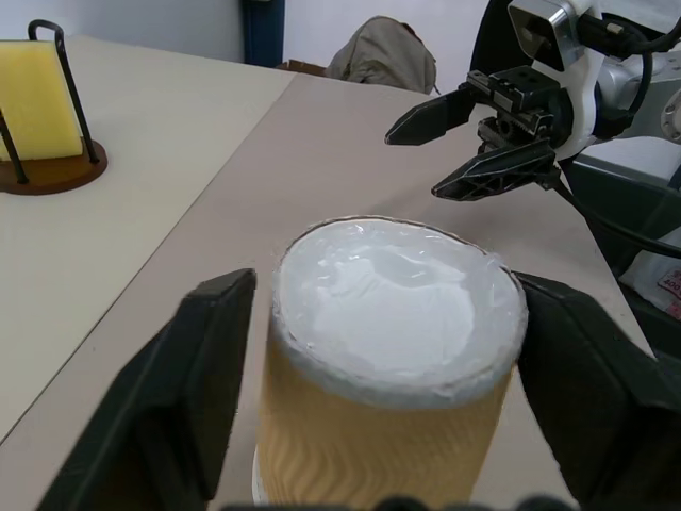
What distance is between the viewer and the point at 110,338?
0.252 m

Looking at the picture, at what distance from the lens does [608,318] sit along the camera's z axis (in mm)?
70

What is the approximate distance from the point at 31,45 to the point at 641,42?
418 mm

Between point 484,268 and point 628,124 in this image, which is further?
point 628,124

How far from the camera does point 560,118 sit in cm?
25.9

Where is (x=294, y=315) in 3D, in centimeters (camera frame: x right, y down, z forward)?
(-0.9, 1.1, 8.1)

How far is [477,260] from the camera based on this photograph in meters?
0.097

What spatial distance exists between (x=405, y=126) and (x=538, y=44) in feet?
0.309

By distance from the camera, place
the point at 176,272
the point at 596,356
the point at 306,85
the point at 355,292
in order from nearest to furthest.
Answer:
the point at 596,356 < the point at 355,292 < the point at 176,272 < the point at 306,85

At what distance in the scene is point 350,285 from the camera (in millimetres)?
90

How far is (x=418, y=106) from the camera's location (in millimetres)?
297

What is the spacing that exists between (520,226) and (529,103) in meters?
0.158

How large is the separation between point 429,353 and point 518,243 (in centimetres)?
33.2

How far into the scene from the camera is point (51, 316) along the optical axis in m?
0.257

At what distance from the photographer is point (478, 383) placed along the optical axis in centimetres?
7.5

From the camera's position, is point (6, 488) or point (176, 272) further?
point (176, 272)

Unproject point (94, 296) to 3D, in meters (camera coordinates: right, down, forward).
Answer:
(-0.164, 0.026, 0.274)

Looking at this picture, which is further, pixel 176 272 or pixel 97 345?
pixel 176 272

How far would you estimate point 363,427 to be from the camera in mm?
76

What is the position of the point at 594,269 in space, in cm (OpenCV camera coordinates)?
(21.8, 1.1, 36.0)

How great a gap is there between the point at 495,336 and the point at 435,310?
0.49 inches

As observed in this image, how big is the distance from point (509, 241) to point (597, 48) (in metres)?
0.175

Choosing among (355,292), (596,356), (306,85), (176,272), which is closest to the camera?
(596,356)
